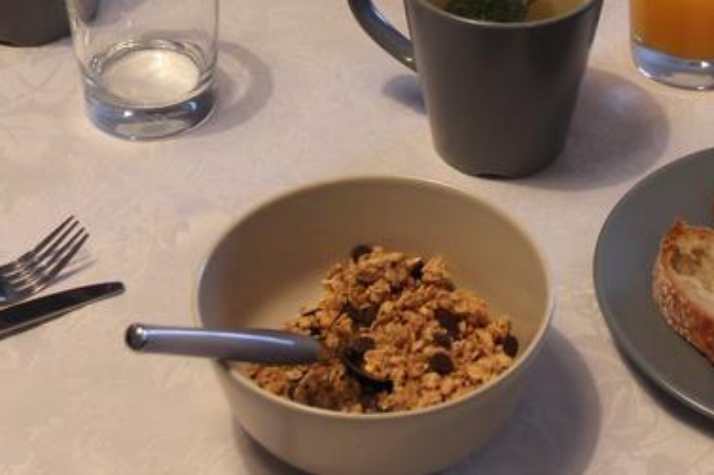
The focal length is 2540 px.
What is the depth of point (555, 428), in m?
1.009
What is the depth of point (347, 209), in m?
1.042
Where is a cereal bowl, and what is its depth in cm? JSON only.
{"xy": [296, 275], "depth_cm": 104.2}
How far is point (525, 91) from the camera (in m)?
1.104
